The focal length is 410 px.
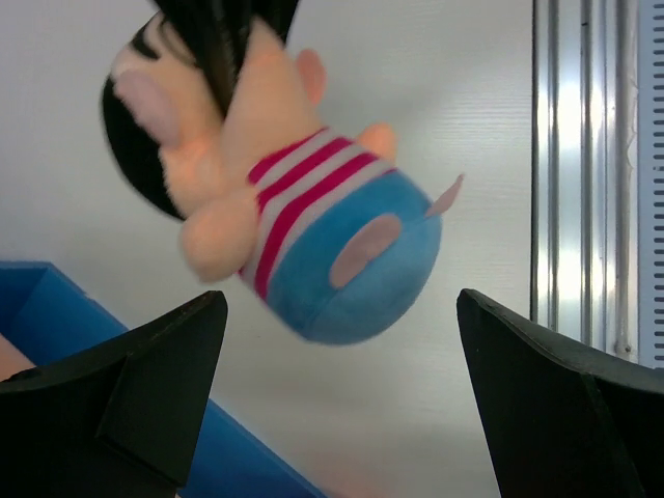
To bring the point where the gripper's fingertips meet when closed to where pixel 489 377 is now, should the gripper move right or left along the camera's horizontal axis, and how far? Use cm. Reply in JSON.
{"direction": "right", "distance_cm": 4.4}

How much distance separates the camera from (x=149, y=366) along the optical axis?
0.305 ft

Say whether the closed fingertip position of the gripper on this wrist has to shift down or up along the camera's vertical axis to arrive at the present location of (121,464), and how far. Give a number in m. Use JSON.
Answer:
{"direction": "down", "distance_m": 0.025}

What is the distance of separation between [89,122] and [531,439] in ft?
1.784

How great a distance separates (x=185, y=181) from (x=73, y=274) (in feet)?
1.301

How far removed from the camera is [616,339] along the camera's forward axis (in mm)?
376

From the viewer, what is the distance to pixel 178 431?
108 mm

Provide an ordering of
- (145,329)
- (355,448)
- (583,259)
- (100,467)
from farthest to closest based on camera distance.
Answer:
(355,448) > (583,259) > (145,329) > (100,467)

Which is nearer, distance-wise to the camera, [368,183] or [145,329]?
[145,329]

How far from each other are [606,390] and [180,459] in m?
0.103

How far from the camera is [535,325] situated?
107mm

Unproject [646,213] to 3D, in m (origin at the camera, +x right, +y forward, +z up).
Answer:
(0.290, 0.376, 0.034)

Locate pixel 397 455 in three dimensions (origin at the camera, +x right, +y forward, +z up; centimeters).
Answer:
(6.1, 40.3, -20.6)

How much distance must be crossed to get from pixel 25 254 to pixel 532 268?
0.572 meters

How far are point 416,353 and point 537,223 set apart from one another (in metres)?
0.174

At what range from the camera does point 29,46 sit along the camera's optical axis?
49.1 cm

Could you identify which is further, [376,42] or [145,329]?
[376,42]

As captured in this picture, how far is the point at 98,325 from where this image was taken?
45.1 centimetres

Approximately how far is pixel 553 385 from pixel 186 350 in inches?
3.62

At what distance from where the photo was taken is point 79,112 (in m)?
0.476

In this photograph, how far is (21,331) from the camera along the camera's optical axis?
1.526 ft

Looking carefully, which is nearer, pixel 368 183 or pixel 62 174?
pixel 368 183

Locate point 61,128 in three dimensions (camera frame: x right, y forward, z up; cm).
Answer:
(-32.9, 47.9, 14.5)

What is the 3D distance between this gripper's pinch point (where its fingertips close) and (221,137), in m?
0.079

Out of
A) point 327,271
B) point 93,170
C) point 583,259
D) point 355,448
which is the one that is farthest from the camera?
point 93,170

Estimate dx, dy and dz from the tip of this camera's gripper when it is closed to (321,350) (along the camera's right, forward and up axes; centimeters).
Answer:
(-1.8, 27.0, -8.5)

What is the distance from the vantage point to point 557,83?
0.394 m
